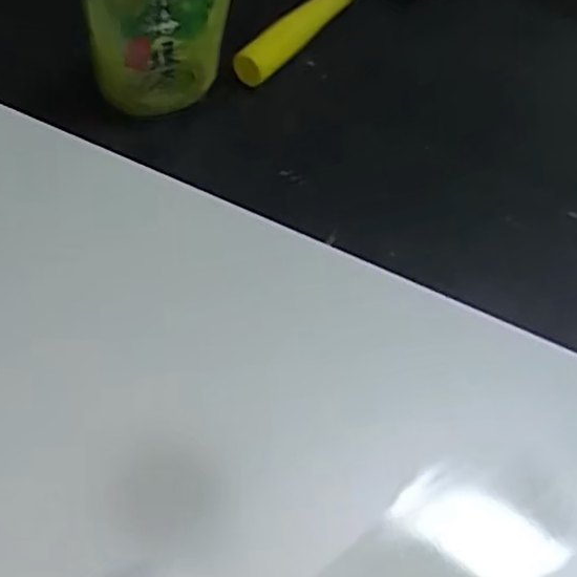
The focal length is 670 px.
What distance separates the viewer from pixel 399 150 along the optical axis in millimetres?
549

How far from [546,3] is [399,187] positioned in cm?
24.3

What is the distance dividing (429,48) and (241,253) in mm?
247

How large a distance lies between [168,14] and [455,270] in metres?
0.275

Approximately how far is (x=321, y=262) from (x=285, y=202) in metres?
0.069

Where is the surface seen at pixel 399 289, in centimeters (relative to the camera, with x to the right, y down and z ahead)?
(7.3, 0.2, 47.3)

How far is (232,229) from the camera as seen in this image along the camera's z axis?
48.6 centimetres

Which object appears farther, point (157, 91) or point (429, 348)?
point (157, 91)

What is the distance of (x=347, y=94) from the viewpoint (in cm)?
56.8

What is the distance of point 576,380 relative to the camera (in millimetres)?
463

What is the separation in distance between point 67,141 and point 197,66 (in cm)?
11.1

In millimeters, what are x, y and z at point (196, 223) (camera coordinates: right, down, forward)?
(-68, -47, 488)

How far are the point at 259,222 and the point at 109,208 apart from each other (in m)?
0.118

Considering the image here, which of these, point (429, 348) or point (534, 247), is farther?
point (534, 247)

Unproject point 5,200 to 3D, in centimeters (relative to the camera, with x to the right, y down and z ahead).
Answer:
(-22.8, -7.1, 51.6)

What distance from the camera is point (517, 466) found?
44.7 centimetres

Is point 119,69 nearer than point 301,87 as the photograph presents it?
Yes

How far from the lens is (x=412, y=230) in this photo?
53.0cm

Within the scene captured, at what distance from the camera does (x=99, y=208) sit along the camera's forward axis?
0.503 meters

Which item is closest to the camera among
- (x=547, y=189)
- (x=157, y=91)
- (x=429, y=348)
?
(x=429, y=348)

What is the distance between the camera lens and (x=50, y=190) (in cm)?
50.6

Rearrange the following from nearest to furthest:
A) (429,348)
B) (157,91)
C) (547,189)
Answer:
1. (429,348)
2. (157,91)
3. (547,189)

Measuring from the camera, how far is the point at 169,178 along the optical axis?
48.5 cm
